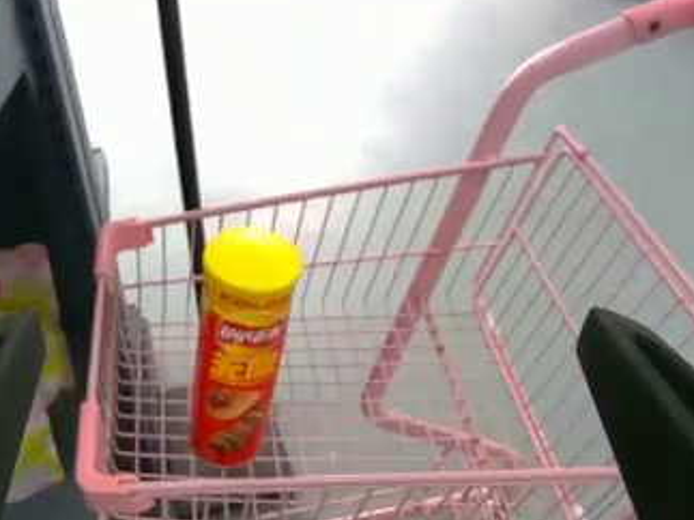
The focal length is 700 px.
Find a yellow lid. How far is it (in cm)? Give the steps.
Pixel: (254, 261)
Edge pixels: (207, 255), (301, 267)
Apparent size = sqrt((301 - 207)^2 + (267 - 255)^2) = 95 px
True size ≈ 6.5 cm
Depth = focal length * true size / apparent size = 700 * 6.5 / 95 = 47.9 cm
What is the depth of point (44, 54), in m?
0.62
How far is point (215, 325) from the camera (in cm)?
50.2
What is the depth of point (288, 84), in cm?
226.3
